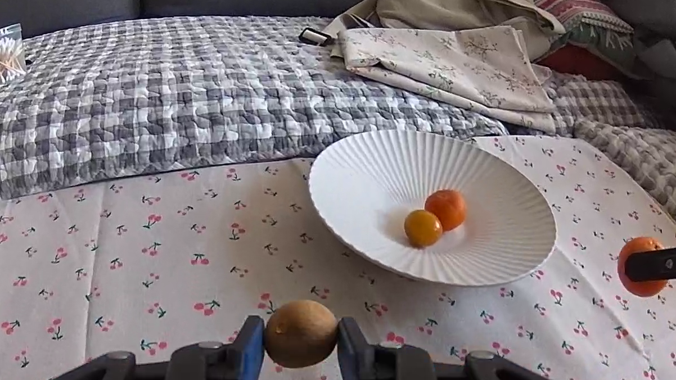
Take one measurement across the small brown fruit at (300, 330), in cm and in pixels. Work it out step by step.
True size ≈ 2.3 cm
Opposite edges: (300, 300), (300, 367)
Size in pixels = 367 − 300 = 67 px
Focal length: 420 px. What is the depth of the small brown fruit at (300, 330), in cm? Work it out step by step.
Depth = focal length × true size / size in pixels = 420 × 2.3 / 67 = 14.4 cm
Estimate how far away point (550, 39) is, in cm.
58.2
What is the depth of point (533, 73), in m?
0.527
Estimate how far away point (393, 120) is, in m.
0.450
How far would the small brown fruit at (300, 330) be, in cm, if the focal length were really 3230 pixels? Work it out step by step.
Depth = focal length × true size / size in pixels = 3230 × 2.3 / 67 = 110.9 cm
